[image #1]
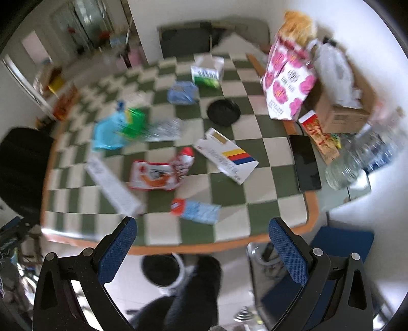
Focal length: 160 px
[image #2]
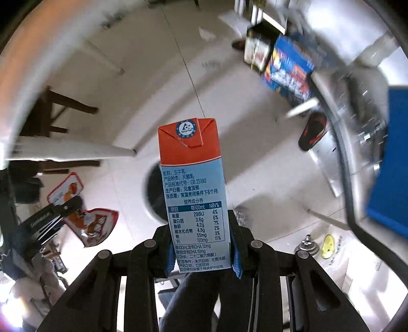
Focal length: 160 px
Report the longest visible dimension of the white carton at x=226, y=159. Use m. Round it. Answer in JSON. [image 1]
{"value_m": 0.14}
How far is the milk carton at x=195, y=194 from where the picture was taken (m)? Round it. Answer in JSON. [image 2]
{"value_m": 0.09}
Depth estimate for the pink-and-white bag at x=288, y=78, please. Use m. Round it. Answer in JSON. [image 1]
{"value_m": 0.28}
